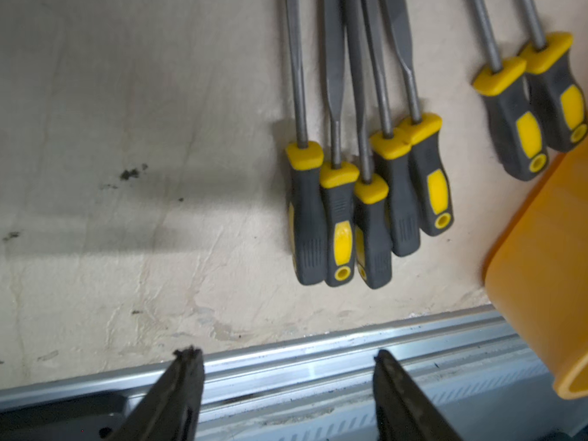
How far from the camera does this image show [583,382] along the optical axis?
177 millimetres

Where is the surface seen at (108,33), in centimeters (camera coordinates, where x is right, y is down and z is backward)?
(-5.2, -4.9, -7.7)

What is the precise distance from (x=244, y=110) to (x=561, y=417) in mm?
686

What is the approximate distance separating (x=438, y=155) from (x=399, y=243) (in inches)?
1.58

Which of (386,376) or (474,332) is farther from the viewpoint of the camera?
(474,332)

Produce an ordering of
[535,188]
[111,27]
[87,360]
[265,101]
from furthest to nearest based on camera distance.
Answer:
[535,188] → [87,360] → [265,101] → [111,27]

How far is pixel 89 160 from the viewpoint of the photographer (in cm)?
9.4

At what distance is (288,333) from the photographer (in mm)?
176

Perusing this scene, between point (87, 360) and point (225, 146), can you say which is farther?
point (87, 360)

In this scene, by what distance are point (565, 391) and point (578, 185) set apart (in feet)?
0.335

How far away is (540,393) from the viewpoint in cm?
38.8

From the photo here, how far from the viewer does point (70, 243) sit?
0.107 meters

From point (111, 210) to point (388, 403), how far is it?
0.360 ft

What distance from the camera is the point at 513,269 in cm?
17.6

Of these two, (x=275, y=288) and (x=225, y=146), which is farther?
(x=275, y=288)

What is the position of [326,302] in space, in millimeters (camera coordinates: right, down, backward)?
(19, 44, -172)

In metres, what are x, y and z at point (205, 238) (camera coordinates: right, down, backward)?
(-0.038, 0.007, -0.122)

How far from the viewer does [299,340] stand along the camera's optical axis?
0.183 metres

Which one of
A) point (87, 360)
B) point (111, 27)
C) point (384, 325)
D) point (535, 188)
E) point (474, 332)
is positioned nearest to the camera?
point (111, 27)

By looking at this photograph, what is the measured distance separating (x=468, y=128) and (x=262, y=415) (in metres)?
0.208

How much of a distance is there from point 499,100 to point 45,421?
0.243 metres

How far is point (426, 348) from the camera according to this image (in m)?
0.235

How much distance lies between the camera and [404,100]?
0.116 meters
